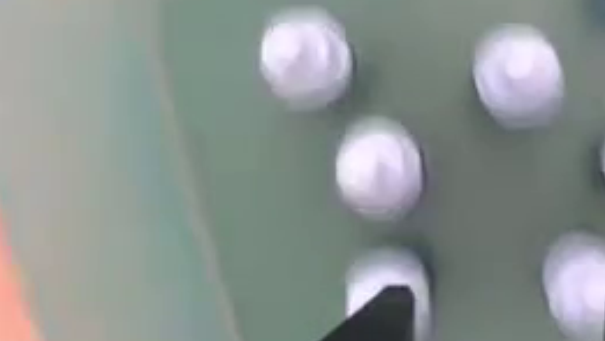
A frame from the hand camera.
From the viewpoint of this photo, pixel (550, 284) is 0.174 meters away.
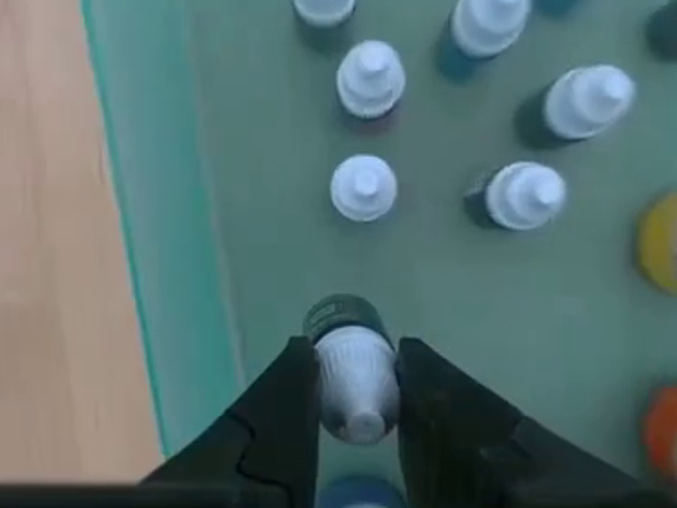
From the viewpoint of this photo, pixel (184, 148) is 0.199 meters away.
